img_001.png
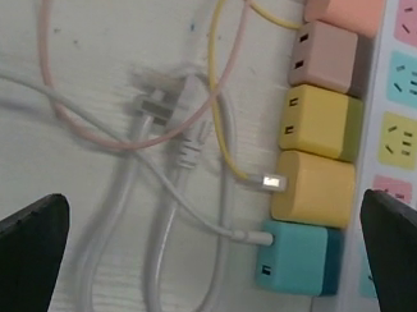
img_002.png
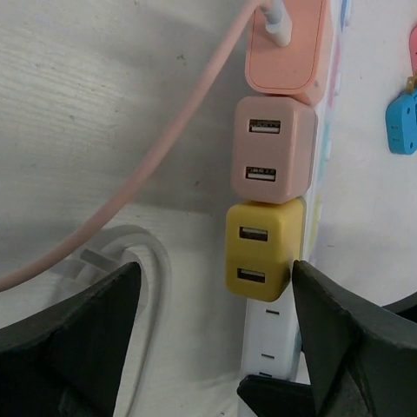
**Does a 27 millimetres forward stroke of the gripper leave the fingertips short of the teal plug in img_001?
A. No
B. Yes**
B

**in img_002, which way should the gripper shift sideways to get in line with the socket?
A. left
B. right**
B

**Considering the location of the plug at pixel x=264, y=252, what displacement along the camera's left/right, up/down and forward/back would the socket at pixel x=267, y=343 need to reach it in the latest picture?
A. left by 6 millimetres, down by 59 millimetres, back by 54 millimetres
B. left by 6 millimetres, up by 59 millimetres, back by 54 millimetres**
B

